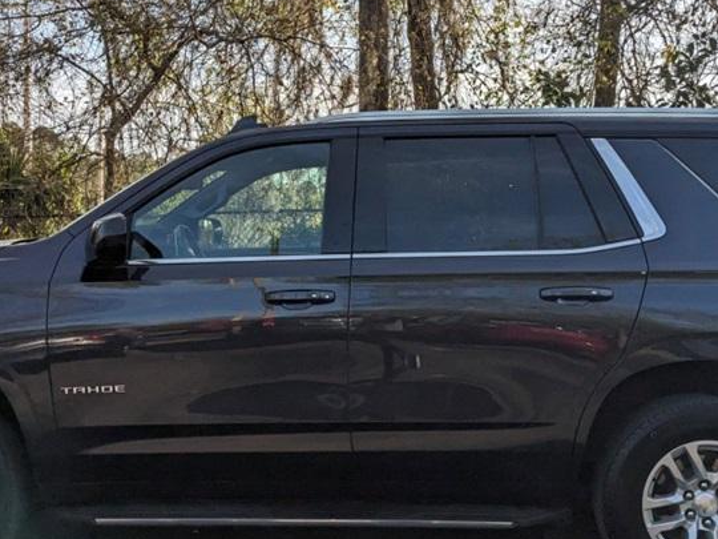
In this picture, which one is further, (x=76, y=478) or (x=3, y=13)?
(x=3, y=13)

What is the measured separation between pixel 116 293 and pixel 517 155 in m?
1.75

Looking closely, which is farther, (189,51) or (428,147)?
(189,51)

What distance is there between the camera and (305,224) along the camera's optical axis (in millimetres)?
4205

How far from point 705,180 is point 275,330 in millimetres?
1849

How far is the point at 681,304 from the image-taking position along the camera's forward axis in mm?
3982

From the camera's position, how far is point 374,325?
4001mm

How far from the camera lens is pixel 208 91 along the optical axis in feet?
33.4

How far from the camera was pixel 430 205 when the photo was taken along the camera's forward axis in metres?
4.18

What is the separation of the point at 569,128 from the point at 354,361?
1331 millimetres

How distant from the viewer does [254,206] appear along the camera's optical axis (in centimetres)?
430

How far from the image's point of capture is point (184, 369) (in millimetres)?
4027

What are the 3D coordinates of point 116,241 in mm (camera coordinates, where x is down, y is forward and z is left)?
(-112, 4022, 976)

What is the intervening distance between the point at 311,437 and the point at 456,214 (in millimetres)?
1071

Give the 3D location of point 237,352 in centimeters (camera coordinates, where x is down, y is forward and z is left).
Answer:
(33, 401, 48)

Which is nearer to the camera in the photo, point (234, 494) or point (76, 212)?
point (234, 494)

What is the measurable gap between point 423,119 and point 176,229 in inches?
45.3

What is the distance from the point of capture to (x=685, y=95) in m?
9.10

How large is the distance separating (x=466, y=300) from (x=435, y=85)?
6364mm

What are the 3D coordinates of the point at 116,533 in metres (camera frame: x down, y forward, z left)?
(1.27, 4.90, 1.17)

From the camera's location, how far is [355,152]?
13.9ft
